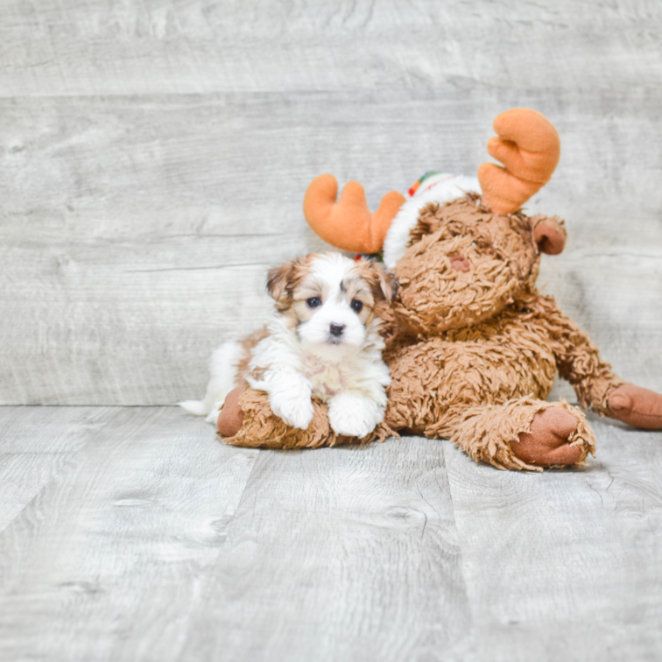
the surface at (271,79) camera distance = 116.3 cm
the puppy near (314,346) camera depth = 100.6 cm
sensor-to-stuffed reindeer toy near (468,319) distance = 105.9 cm
distance camera to the surface at (467,139) = 117.2 cm
viewer distance to the surface at (252,88) = 116.5 cm
camera range to the surface at (242,49) = 115.9 cm
